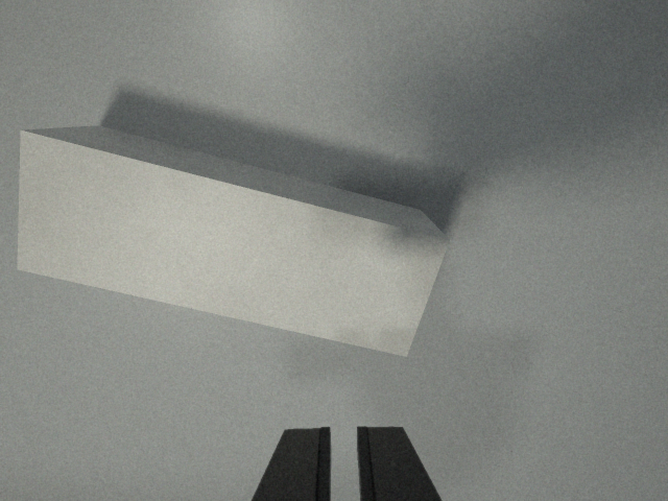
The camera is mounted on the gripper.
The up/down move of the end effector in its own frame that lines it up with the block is two centimetres up.
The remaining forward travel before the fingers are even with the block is seven centimetres.
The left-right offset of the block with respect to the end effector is four centimetres left.
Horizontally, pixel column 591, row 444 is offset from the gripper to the right.
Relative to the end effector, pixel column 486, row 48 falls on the right.
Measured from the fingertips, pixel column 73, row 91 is seventeen centimetres away.
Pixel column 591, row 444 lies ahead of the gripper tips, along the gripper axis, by twelve centimetres.
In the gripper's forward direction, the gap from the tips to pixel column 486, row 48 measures twelve centimetres.
